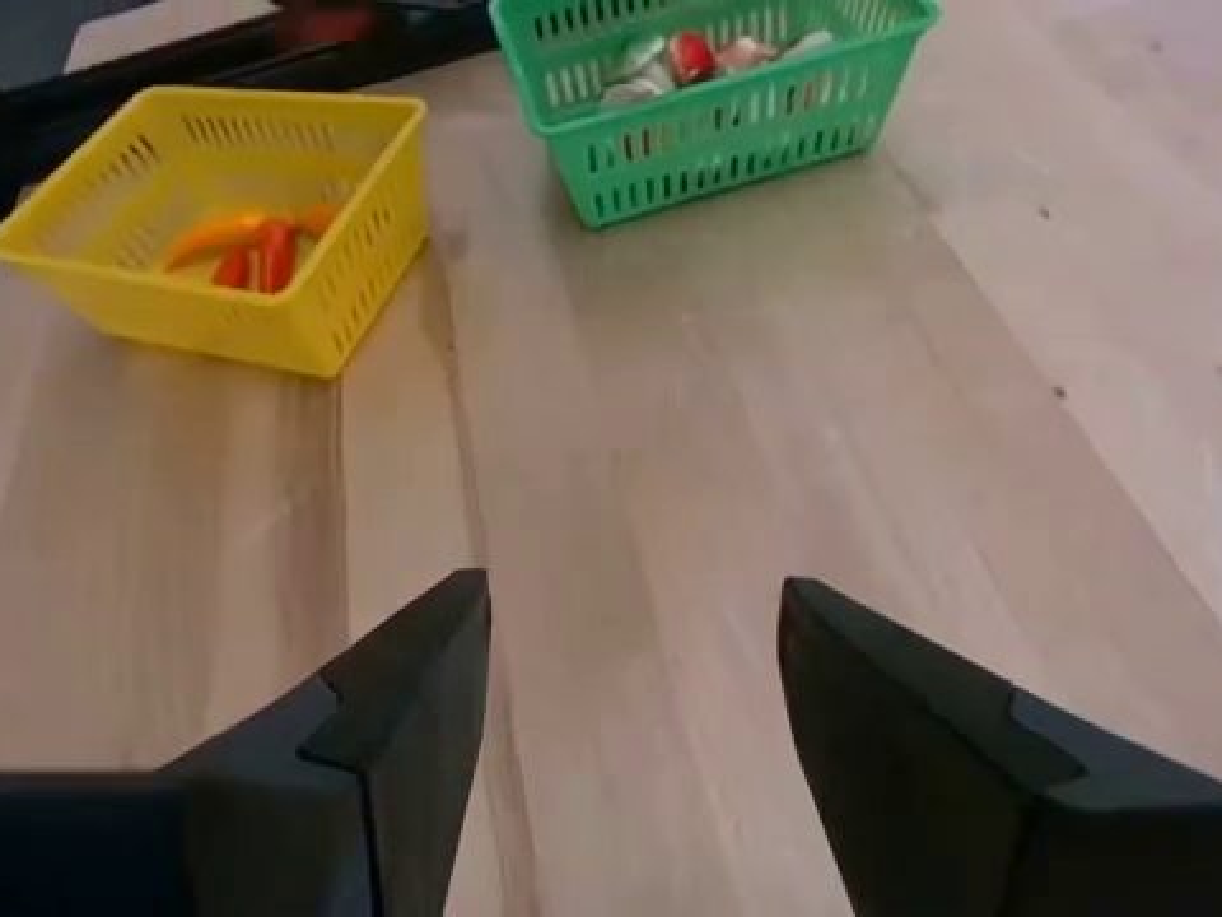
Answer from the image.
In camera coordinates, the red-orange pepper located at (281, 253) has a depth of 0.356 meters.
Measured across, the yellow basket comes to 0.160 meters.
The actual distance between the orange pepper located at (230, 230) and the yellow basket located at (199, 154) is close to 0.051 meters.
